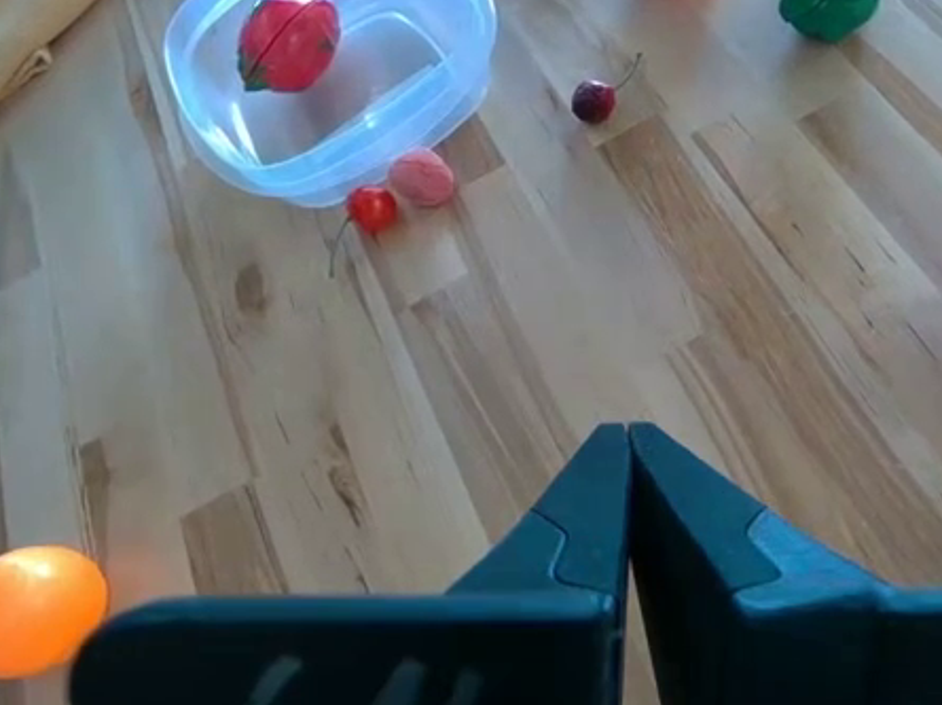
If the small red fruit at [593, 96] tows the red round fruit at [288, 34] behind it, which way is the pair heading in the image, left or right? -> right
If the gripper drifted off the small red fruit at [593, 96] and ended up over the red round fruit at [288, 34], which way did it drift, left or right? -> left
